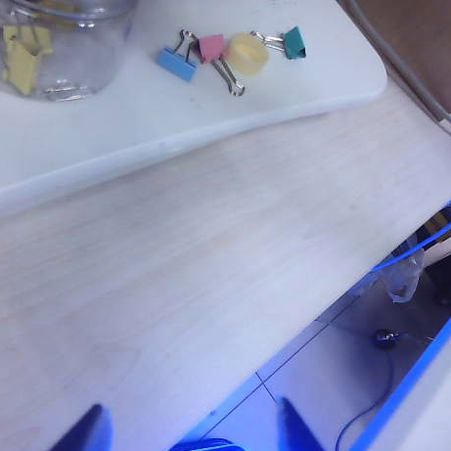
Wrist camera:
Along the gripper's own axes, the blue clip at column 172, row 61 is offset from the fingertips by 4 cm left, 4 cm up and 26 cm forward.
The separation between the fingertips and the pink clip at column 211, row 44 measures 30 cm.
